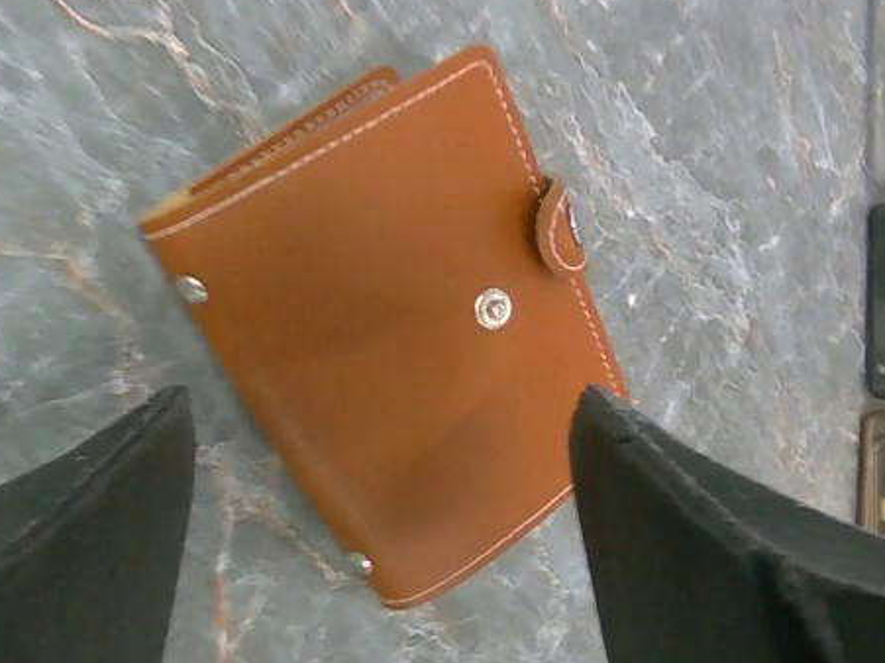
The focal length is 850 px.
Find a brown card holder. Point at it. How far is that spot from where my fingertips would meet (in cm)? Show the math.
Where the fingertips would meet: pixel (383, 402), depth ≈ 15.0 cm
Brown card holder: pixel (369, 254), depth ≈ 17.1 cm
Forward = object depth - fingertip depth = 17.1 - 15.0 = 2.1 cm
Right of the fingertips ≈ -0.3 cm
Down from the fingertips ≈ -2.7 cm
Distance = √(forward² + right² + down²) = √(2.1² + (-0.3)² + (-2.7)²) = 3.4 cm
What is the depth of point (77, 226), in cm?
16.3
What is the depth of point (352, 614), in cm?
20.3
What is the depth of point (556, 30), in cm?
22.5
